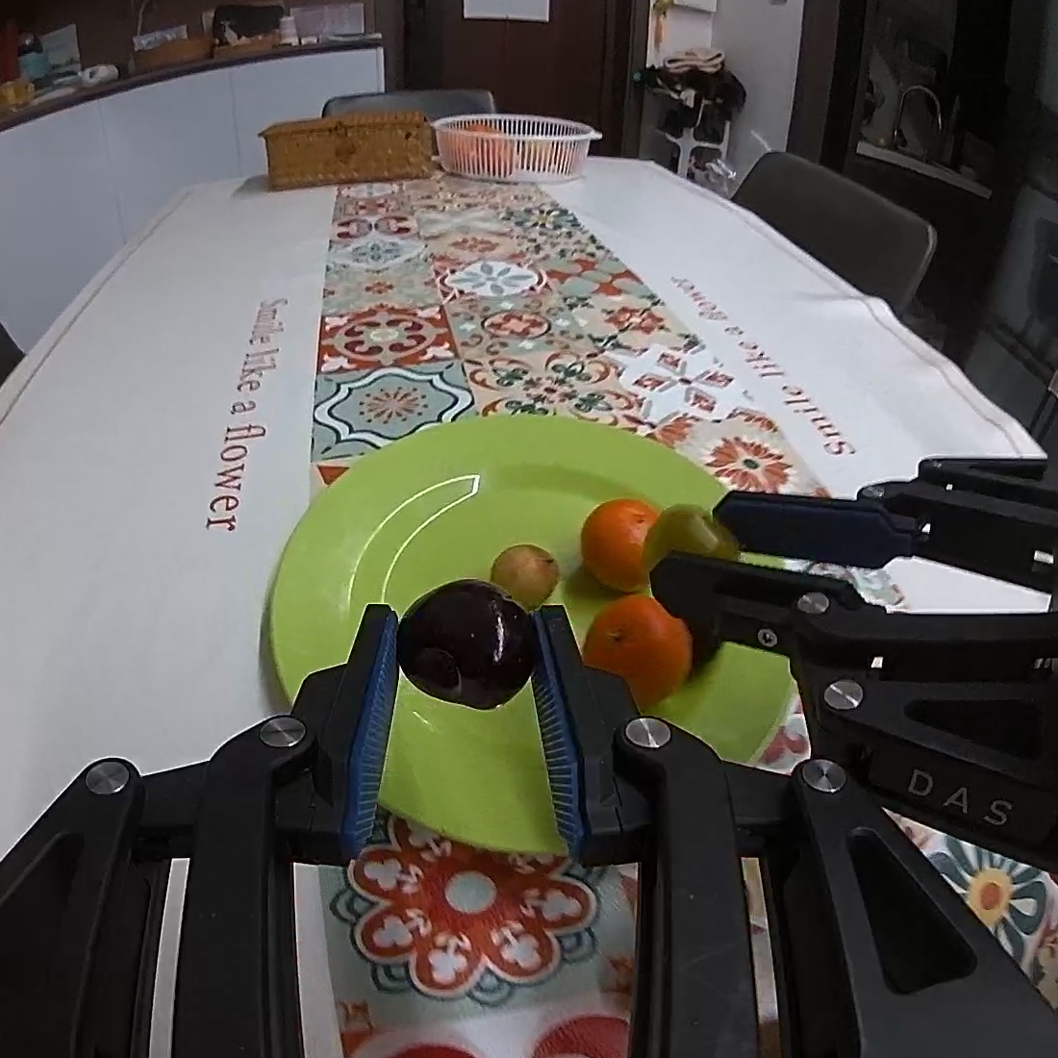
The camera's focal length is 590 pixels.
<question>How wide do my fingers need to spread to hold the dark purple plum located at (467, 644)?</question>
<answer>Approximately 27 mm</answer>
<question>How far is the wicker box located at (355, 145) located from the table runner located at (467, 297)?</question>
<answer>Approximately 476 mm</answer>
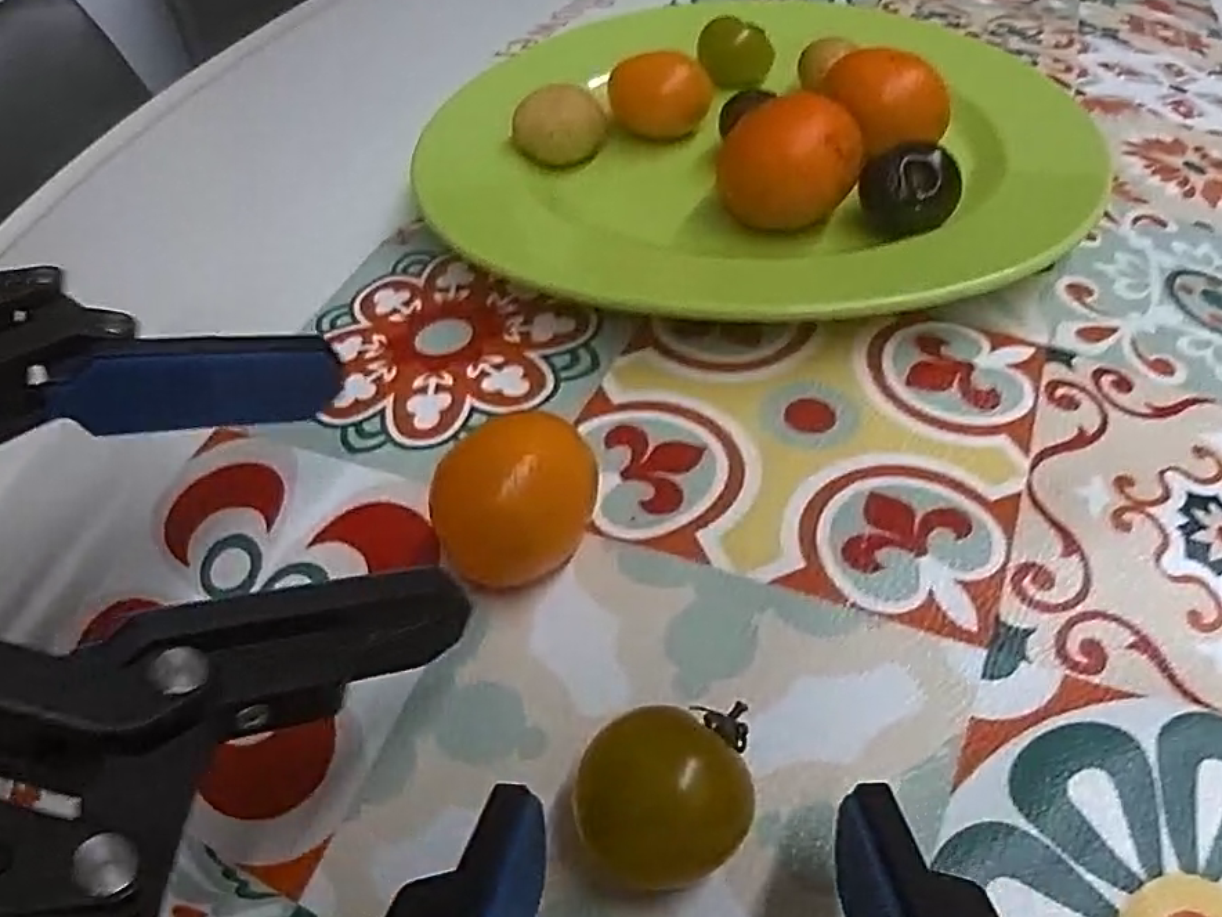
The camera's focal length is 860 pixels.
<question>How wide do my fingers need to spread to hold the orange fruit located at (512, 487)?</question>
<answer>Approximately 33 mm</answer>
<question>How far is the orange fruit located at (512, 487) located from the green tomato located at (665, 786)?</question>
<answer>Approximately 62 mm</answer>
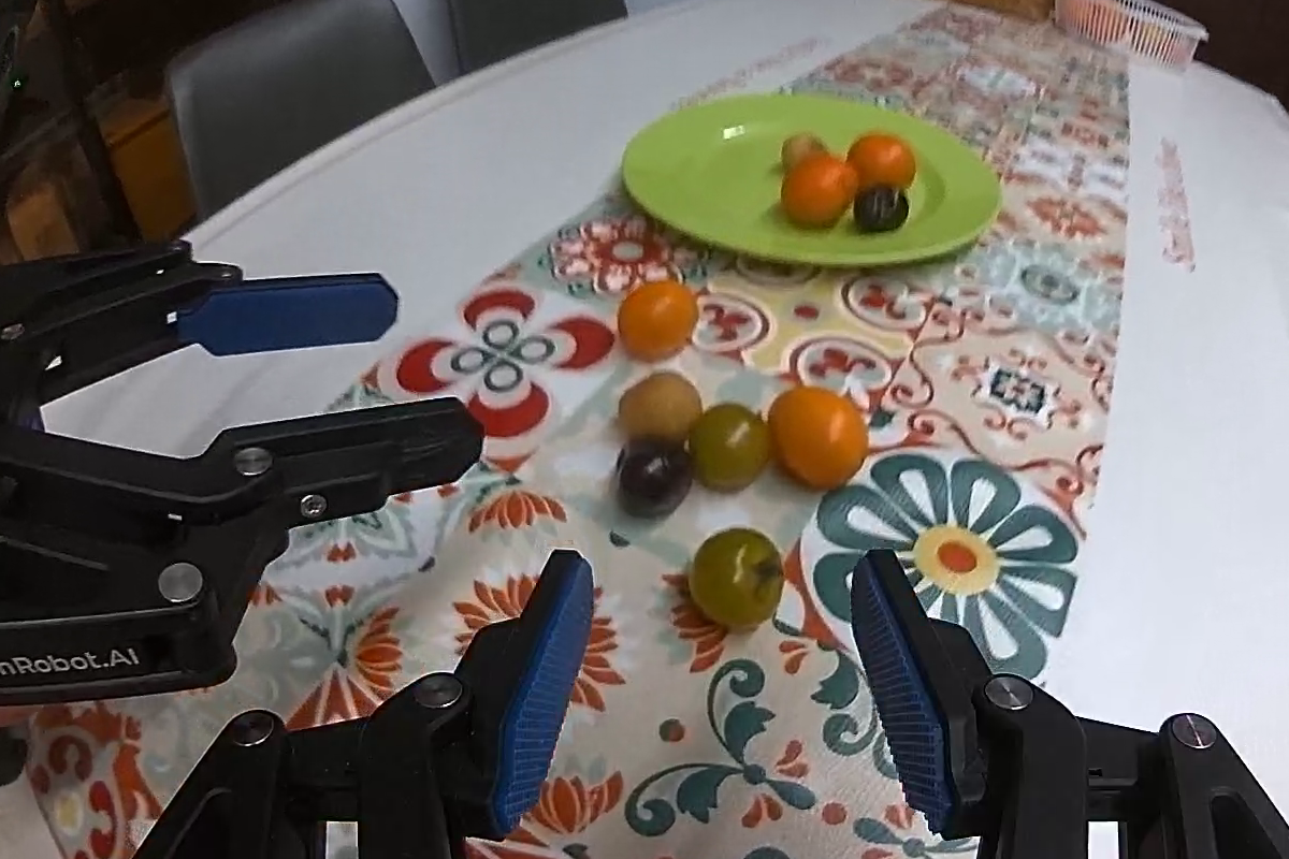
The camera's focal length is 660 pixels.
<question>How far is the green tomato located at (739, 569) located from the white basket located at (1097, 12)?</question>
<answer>Approximately 998 mm</answer>
